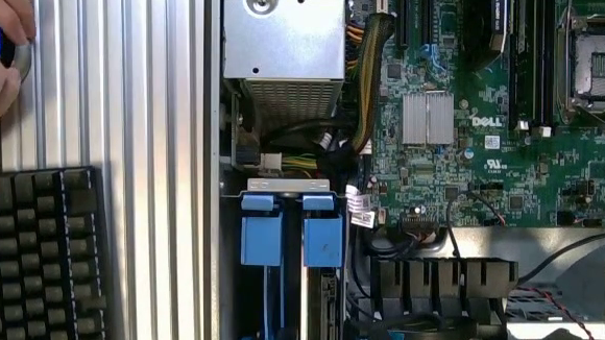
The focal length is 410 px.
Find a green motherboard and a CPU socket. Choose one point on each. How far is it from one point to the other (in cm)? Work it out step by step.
Green motherboard: pixel (561, 169), depth ≈ 36.3 cm
CPU socket: pixel (597, 64), depth ≈ 35.9 cm
Difference across the image ≈ 9.7 cm
Depth difference = 36.3 - 35.9 = 0.4 cm
Straight-line distance = √(difference across the image² + depth difference²) = √(9.7² + 0.4²) = 9.7 cm
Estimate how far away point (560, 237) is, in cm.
37.7
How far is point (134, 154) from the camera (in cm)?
38.3
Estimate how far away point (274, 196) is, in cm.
23.0
